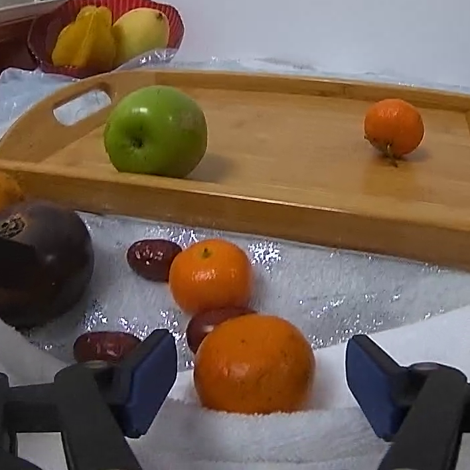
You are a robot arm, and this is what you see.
The true width of the green fruit seen at (x=155, y=132) is fifty-nine millimetres.
